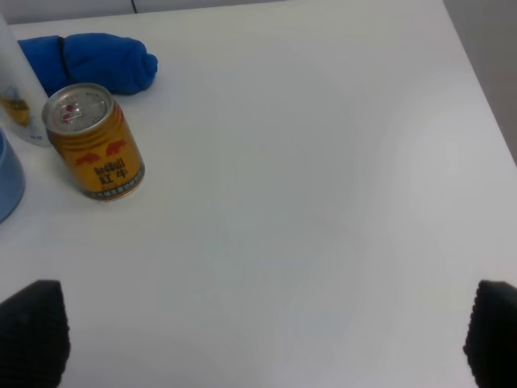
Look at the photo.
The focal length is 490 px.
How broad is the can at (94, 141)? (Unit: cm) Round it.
6 cm.
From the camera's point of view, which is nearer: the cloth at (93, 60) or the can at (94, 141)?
The can.
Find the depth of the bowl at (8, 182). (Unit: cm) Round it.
45 cm.
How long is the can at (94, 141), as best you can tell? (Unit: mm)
108 mm.
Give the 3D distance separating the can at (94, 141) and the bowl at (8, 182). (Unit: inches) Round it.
4 in.
